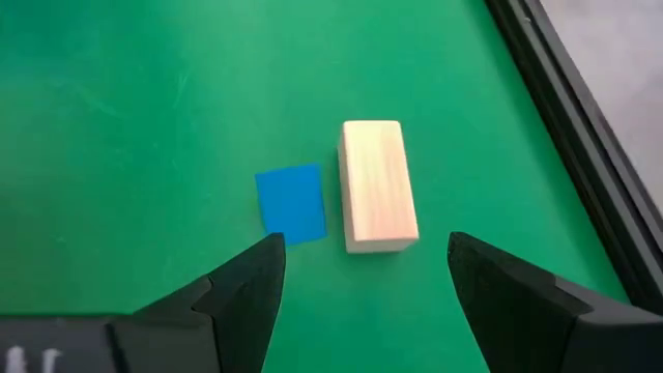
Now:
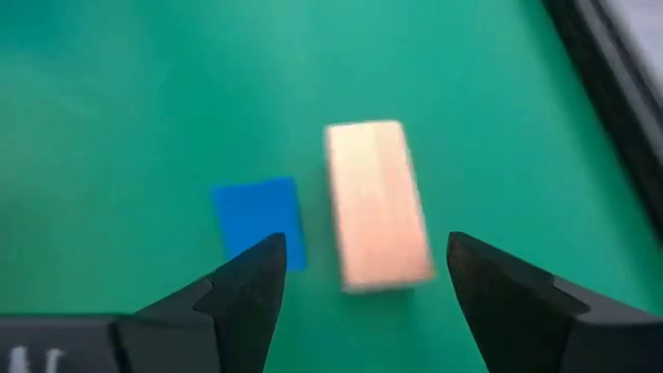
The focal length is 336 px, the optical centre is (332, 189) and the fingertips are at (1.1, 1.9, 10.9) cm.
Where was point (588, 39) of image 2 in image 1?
[532, 56]
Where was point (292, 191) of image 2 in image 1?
[316, 174]
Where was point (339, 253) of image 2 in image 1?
[349, 224]
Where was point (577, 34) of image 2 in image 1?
[524, 52]
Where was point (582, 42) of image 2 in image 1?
[528, 59]
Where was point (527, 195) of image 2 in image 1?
[491, 178]
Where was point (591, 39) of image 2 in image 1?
[534, 56]
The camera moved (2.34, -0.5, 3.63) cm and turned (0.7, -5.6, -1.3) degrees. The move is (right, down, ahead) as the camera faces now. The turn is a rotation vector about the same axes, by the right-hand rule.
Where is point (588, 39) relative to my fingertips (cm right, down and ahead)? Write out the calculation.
Match in image 1: (532, 56)
Lens distortion: small
With the camera's turn undone = (532, 56) rotated by (-0.7, 5.6, 1.3) degrees = (581, 57)
Disparity in y = 57 − 39 = 18 px
Pixels from centre = 57 − 189 = -132 px
Depth = (focal length × move down − pixels from centre × move ahead) ÷ disparity = (336 × (-0.5) − (-132) × 3.63) ÷ 18 = (-168 − (-479.16)) ÷ 18 = 311.16 ÷ 18 = 17.3 cm
Right of the camera ≈ 13.4 cm
Down from the camera ≈ -7.8 cm
From the fingertips = (right, down, depth) − fingertips = (13.4, -7.8, 17.3) − (1.1, 1.9, 10.9) = (12.3, -9.7, 6.4) cm
Is that point where the fingertips would close? no
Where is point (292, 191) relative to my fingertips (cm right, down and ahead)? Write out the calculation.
Match in image 1: (316, 174)
Lens distortion: small
With the camera's turn undone = (316, 174) rotated by (-0.7, 5.6, 1.3) degrees = (349, 178)
Disparity in x = 349 − 292 = 57 px
Pixels from centre = 349 − 332 = 17 px
Depth = (focal length × move right − pixels from centre × move ahead) ÷ disparity = (336 × 2.34 − 17 × 3.63) ÷ 57 = (786.24 − 61.71) ÷ 57 = 724.53 ÷ 57 = 12.7 cm
Right of the camera = (x − centre x) × depth ÷ focal length = (292 − 332) × 12.7 ÷ 336 = -1.5 cm
Down from the camera = (y − centre y) × depth ÷ focal length = (191 − 189) × 12.7 ÷ 336 = 0.1 cm
From the fingertips = (right, down, depth) − fingertips = (-1.5, 0.1, 12.7) − (1.1, 1.9, 10.9) = (-2.6, -1.8, 1.8) cm
Is that point where the fingertips would close? no
